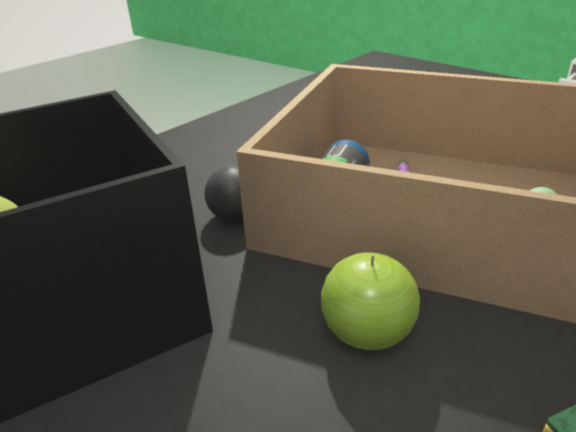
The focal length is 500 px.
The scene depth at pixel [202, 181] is 69.2cm.
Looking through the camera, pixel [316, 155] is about 69.9cm away.
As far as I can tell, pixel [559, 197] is 40.0cm from the camera.
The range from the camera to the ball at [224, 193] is 56.3cm.
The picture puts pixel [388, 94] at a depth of 70.3cm.
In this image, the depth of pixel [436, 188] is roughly 43.1cm.
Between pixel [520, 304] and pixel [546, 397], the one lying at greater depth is pixel [520, 304].
